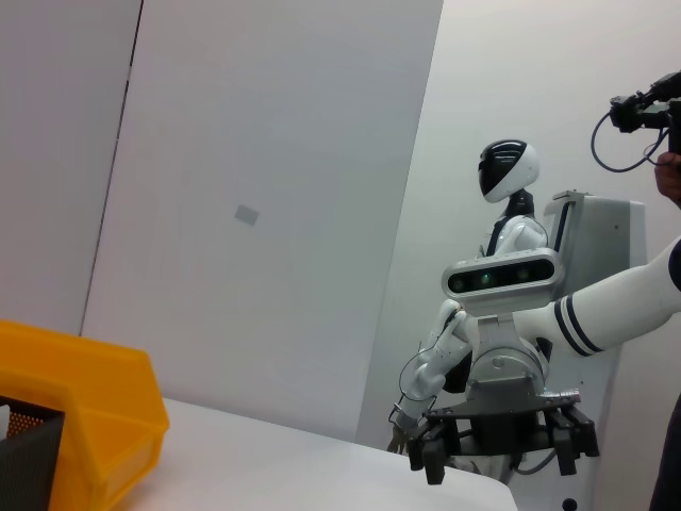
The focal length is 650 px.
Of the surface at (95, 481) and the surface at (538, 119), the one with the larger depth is the surface at (538, 119).
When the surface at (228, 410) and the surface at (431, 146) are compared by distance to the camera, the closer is the surface at (228, 410).
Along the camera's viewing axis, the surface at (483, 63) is 245 cm out.
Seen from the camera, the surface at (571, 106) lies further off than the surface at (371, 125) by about 156 cm.
